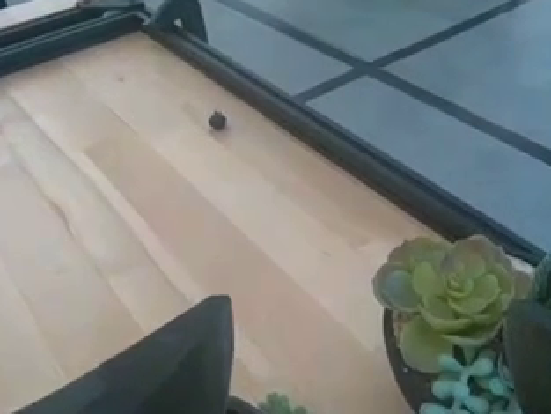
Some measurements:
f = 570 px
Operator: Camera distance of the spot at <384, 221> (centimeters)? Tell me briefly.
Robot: The spot at <384, 221> is at a depth of 40 centimeters.
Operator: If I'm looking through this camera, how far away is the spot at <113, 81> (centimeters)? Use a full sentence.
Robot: The spot at <113, 81> lies at roughly 59 centimeters from the camera.
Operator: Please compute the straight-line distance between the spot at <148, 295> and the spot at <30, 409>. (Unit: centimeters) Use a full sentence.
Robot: The segment joining the spot at <148, 295> and the spot at <30, 409> has a length of 30 centimeters.
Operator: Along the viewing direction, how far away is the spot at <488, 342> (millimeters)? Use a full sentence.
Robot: Along the camera's viewing axis, the spot at <488, 342> is 227 millimeters out.
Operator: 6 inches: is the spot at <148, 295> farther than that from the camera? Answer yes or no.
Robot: yes
